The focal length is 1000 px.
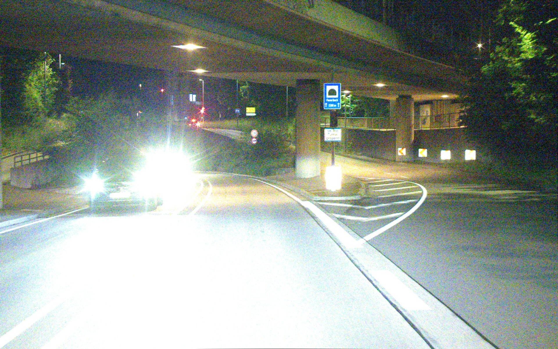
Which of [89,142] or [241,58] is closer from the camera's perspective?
[241,58]

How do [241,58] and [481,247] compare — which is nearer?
[481,247]

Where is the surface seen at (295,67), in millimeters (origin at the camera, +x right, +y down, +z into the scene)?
(841, -4669, 45503)

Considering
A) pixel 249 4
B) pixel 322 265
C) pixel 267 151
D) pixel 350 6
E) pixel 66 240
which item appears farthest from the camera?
pixel 267 151

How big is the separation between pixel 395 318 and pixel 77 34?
2364 centimetres

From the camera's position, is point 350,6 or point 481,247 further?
point 350,6

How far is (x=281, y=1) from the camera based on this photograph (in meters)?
31.2

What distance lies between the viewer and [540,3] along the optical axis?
95.2ft

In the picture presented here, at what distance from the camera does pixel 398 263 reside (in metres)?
13.4

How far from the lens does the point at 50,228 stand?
68.5ft

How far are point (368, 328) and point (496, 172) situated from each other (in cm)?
4094

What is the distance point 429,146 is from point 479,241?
48.0 meters

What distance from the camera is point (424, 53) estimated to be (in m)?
50.8

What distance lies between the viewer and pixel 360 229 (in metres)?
18.9

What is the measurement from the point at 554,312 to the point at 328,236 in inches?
328

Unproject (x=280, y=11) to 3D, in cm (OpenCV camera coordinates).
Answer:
(11, -532, 3352)

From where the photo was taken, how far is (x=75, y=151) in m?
42.4

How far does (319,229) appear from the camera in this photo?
19.2 m

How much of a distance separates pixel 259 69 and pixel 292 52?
8056 mm

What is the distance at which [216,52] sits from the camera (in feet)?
123

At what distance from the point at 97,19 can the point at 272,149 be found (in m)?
47.5

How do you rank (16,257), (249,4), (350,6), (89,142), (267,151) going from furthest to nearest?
1. (267,151)
2. (89,142)
3. (350,6)
4. (249,4)
5. (16,257)

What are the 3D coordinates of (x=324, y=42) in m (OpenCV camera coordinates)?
(1.97, -5.34, 41.71)
